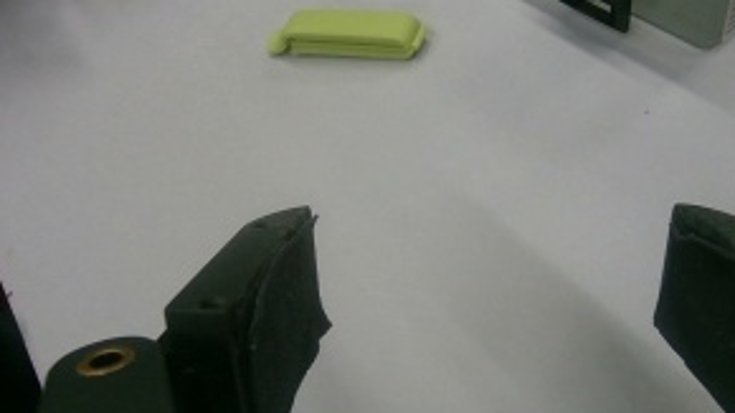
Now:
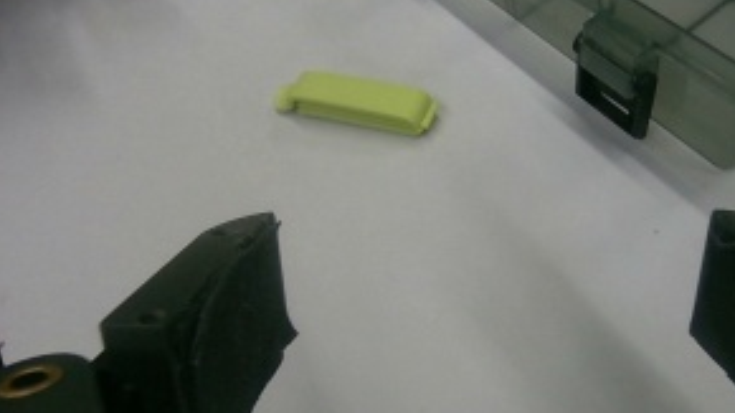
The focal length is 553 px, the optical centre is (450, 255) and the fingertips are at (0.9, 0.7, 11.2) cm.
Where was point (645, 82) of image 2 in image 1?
out of view
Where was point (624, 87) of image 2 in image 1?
out of view
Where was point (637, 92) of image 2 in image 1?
out of view
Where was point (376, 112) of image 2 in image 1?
[366, 37]
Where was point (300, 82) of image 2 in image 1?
[291, 22]
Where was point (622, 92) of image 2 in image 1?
out of view
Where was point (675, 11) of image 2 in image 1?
out of view
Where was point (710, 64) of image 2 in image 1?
out of view
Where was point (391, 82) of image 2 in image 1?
[379, 9]
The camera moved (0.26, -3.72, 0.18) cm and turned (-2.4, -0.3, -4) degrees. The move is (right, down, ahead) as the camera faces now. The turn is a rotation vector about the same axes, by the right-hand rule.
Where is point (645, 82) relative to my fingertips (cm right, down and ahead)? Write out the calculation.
Same point in image 1: out of view, so can't triangulate
Estimated depth: about 14.7 cm
Right of the camera = (x - centre x) * depth / focal length = (645 - 450) * 14.7 / 553 = 5.2 cm
Down from the camera = (y - centre y) * depth / focal length = (82 - 255) * 14.7 / 553 = -4.6 cm
Offset = (right, down, depth) - fingertips = (5.2, -4.6, 14.7) - (0.9, 0.7, 11.2) = (4.3, -5.3, 3.5) cm
Would the fingertips close on that exact spot? no
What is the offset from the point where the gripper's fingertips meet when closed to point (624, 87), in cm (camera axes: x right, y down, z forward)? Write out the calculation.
Same point in image 1: out of view, so can't triangulate
Estimated depth: about 15.1 cm
Right of the camera = (x - centre x) * depth / focal length = (624 - 450) * 15.1 / 553 = 4.8 cm
Down from the camera = (y - centre y) * depth / focal length = (87 - 255) * 15.1 / 553 = -4.6 cm
Offset = (right, down, depth) - fingertips = (4.8, -4.6, 15.1) - (0.9, 0.7, 11.2) = (3.9, -5.3, 3.9) cm
Would the fingertips close on that exact spot? no
